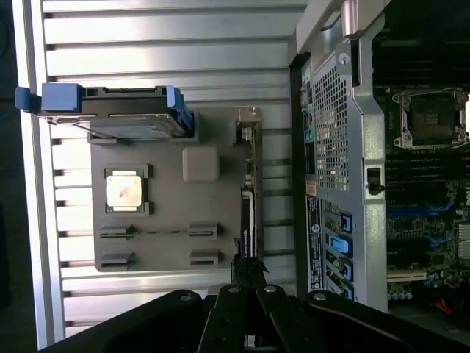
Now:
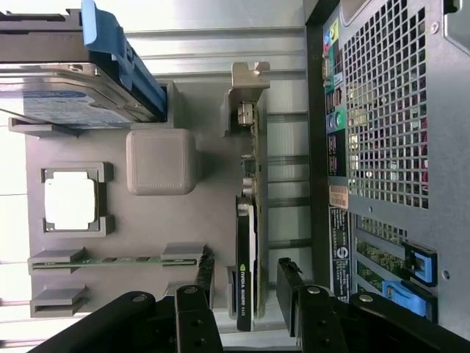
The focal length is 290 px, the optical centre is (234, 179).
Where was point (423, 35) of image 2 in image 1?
[345, 95]
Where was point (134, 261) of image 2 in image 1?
[169, 233]
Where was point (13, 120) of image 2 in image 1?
[91, 135]
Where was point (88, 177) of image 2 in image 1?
[137, 174]
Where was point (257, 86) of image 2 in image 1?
[254, 121]
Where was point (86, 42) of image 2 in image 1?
[168, 106]
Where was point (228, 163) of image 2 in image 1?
[234, 164]
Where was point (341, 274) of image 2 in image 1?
[315, 244]
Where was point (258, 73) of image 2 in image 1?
[254, 113]
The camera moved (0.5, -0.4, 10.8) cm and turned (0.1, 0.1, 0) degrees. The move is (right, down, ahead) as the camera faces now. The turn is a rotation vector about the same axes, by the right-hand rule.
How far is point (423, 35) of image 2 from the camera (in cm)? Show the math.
Same point in image 1: (345, 95)
Lens distortion: small
Without the rotation = (345, 95) rotated by (-0.1, -0.1, 0) degrees = (344, 96)
Shift in x = 344 − 423 = -79 px
Pixels from centre = 344 − 234 = 110 px
Depth = (focal length × move right − pixels from centre × move ahead) ÷ shift = (290 × 0.5 − 110 × 10.8) ÷ (-79) = (145 − 1188) ÷ (-79) = -1043 ÷ (-79) = 13.2 cm
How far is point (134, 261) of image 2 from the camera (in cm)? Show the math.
Same point in image 1: (169, 233)
Lens distortion: small
Without the rotation = (169, 233) rotated by (-0.1, -0.1, 0) degrees = (168, 234)
Shift in x = 168 − 134 = 34 px
Pixels from centre = 168 − 234 = -66 px
Depth = (focal length × move right − pixels from centre × move ahead) ÷ shift = (290 × 0.5 − (-66) × 10.8) ÷ 34 = (145 − (-712.8)) ÷ 34 = 857.8 ÷ 34 = 25.2 cm
